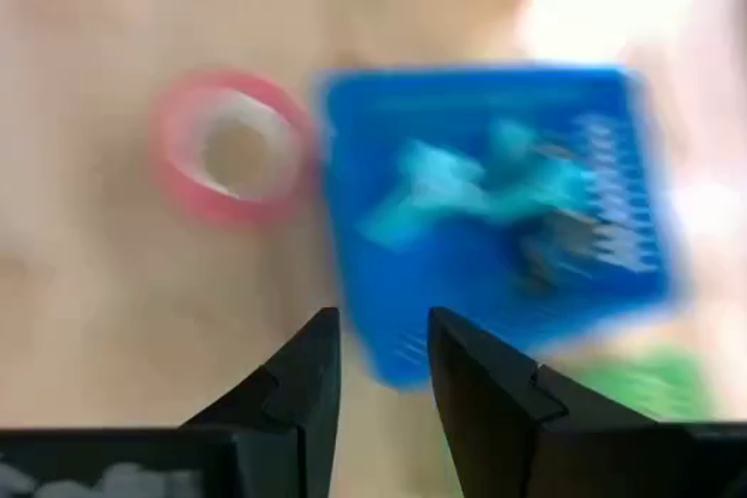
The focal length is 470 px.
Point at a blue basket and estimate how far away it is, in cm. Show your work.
Pixel: (433, 106)
Opposite edges: (335, 238), (651, 176)
Size in the image = √((651 - 335)² + (238 - 176)²) = 322 px
Actual size ≈ 15.0 cm
Distance from the camera = focal length · actual size / size in the image = 470 · 15.0 / 322 = 21.9 cm
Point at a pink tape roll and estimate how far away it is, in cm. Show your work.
Pixel: (208, 98)
Opposite edges: (235, 71), (235, 221)
Size in the image = 221 - 71 = 150 px
Actual size ≈ 6.2 cm
Distance from the camera = focal length · actual size / size in the image = 470 · 6.2 / 150 = 19.4 cm
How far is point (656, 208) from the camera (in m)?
0.214
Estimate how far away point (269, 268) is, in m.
0.210
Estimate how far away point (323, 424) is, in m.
0.076
